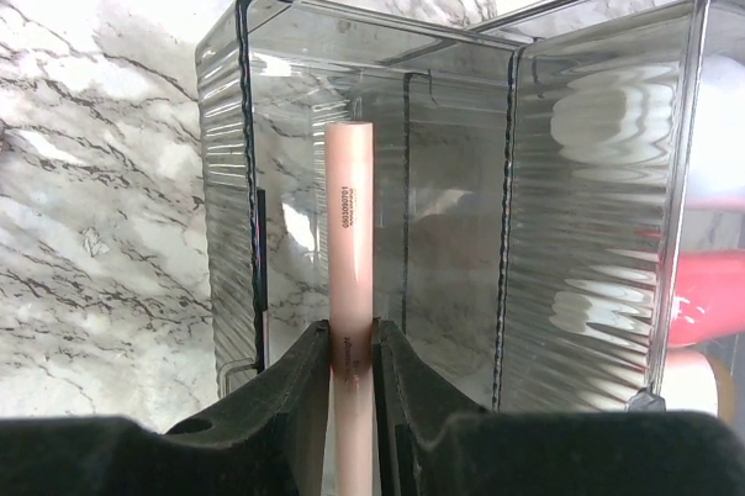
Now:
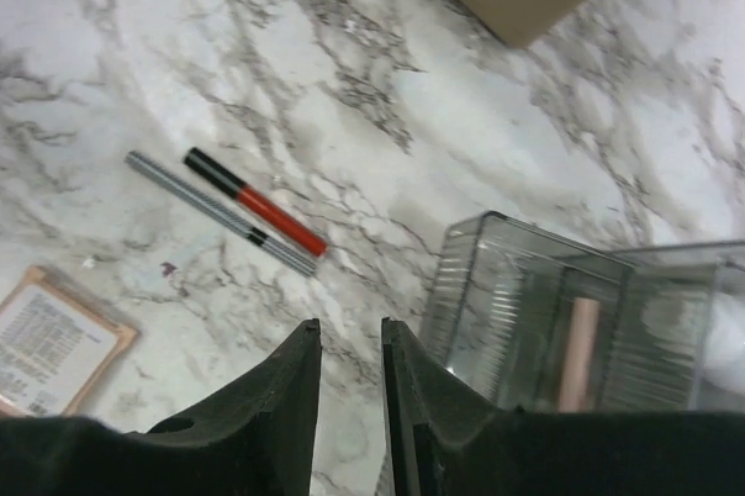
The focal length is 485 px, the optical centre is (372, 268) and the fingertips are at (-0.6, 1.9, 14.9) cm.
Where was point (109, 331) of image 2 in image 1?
out of view
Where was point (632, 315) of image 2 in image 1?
[531, 130]
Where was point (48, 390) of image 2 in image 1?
out of view
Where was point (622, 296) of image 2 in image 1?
[509, 102]
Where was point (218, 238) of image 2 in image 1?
out of view
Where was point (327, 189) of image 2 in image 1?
out of view
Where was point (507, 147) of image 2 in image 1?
out of view
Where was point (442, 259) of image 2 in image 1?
[203, 103]
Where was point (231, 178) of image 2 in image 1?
out of view
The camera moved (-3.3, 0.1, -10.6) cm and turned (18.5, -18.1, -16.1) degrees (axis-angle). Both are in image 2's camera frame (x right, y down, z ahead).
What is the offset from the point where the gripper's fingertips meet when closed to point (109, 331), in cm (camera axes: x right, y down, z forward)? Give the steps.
In image 1: out of view, so can't triangulate
Depth ≈ 27.6 cm
Right of the camera ≈ -15.2 cm
Down from the camera ≈ 3.6 cm
Offset = (right, down, depth) - fingertips = (-15.2, 3.6, 27.6) - (-0.6, 1.9, 14.9) = (-14.6, 1.7, 12.7) cm
Is that point where the fingertips would close? no
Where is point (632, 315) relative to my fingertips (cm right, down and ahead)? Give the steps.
In image 1: (531, 130)
Lens distortion: small
Corrected for the turn = (531, 130) rotated by (-18.5, 18.1, 16.1) degrees = (736, 360)
Disparity in x = 736 - 632 = 104 px
Pixels from centre = 736 - 372 = 364 px
Depth = (focal length × move right - pixels from centre × move ahead) / disparity = (485 × (-3.3) - 364 × (-10.6)) / 104 = (-1600.5 - (-3858.4)) / 104 = 2257.9 / 104 = 21.7 cm
Right of the camera = (x - centre x) × depth / focal length = (632 - 372) × 21.7 / 485 = 11.6 cm
Down from the camera = (y - centre y) × depth / focal length = (315 - 268) × 21.7 / 485 = 2.1 cm
Offset = (right, down, depth) - fingertips = (11.6, 2.1, 21.7) - (-0.6, 1.9, 14.9) = (12.2, 0.2, 6.8) cm
Is that point where the fingertips would close? no
